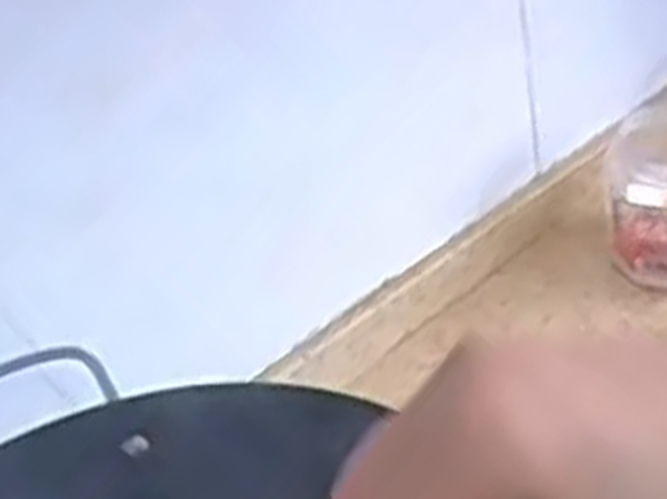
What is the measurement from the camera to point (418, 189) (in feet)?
3.357

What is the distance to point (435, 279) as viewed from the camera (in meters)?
1.013

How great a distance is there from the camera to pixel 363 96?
96.9 cm

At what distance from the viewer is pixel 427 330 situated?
100.6 centimetres

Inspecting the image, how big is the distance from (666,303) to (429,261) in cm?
18.0

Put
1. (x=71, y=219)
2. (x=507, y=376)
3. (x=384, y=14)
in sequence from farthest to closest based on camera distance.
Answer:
1. (x=384, y=14)
2. (x=71, y=219)
3. (x=507, y=376)

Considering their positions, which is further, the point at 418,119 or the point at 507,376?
the point at 418,119

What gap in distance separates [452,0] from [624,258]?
0.236 metres

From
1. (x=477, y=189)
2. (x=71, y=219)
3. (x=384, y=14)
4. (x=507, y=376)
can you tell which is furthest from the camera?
(x=477, y=189)

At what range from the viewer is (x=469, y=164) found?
104.2cm

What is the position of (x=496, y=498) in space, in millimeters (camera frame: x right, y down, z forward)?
(33, 51, 278)

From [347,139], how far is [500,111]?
139 mm

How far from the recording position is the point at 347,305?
0.998 m

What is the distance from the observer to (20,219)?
79.1cm

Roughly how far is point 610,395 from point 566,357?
12mm

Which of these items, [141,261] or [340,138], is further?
[340,138]

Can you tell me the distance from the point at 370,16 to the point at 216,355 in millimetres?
258

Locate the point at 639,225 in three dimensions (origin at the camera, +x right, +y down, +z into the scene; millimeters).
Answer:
(225, -17, 978)

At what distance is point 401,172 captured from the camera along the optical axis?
100.8 centimetres

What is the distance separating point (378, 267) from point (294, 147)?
127mm

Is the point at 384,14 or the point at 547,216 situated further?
the point at 547,216

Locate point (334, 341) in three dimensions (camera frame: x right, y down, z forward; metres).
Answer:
(0.001, 0.065, 0.962)

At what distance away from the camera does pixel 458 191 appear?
3.438 feet
